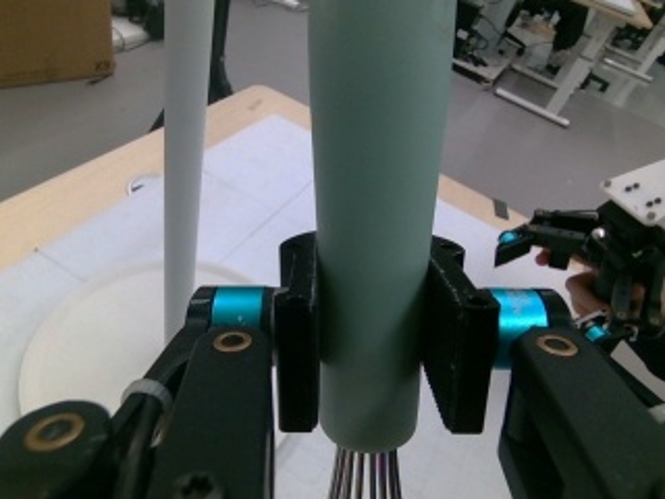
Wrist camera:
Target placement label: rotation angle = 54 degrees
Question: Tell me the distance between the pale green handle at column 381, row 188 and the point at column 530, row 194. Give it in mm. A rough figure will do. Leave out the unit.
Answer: 2202

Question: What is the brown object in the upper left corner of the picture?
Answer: It is a cardboard box.

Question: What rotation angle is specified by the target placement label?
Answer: The specified rotation angle is 54 degrees.

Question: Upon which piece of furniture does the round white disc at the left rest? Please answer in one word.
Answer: Table.

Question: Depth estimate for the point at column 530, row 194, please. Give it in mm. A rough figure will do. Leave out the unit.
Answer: 2074

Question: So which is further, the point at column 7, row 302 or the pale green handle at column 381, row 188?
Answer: point at column 7, row 302

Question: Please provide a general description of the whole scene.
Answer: A black gripper with blue accents holds a pale green handle with thin metal wires extending from its lower end, above a wooden table with a white covering. A round white object and a vertical white pole are visible on the left, and another black mechanical device with a hand near it appears on the right. The background shows a grey floor, a cardboard box and other furniture.

